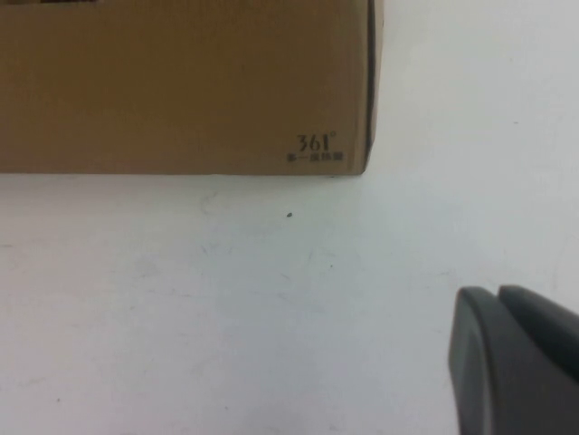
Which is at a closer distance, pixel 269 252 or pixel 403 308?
pixel 403 308

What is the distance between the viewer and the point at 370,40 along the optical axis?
0.31 m

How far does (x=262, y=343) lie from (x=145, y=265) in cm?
9.4

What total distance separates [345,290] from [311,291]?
0.02 meters

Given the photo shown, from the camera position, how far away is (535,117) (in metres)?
0.41

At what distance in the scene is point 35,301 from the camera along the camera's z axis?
1.022ft

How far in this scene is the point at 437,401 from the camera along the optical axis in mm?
243

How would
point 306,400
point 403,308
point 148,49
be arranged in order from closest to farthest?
point 306,400
point 403,308
point 148,49

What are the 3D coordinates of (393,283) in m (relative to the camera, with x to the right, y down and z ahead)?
(0.061, 0.032, 0.296)

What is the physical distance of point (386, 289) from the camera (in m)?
0.29

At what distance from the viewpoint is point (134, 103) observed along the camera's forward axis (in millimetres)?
351

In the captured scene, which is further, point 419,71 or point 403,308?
point 419,71

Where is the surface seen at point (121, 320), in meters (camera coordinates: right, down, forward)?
(-0.086, 0.052, 0.295)

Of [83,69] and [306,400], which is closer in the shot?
[306,400]

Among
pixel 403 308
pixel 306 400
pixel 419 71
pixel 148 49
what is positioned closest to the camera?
pixel 306 400

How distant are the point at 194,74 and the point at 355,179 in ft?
0.41

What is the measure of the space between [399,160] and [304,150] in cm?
7.1

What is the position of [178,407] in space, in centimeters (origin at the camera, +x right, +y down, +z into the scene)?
(-4.7, 8.5, 25.2)

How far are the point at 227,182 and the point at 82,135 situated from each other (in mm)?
104

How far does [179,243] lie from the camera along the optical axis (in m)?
0.34

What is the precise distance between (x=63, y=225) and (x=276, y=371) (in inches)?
7.34

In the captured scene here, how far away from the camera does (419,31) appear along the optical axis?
0.54 meters

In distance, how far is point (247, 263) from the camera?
0.32 metres
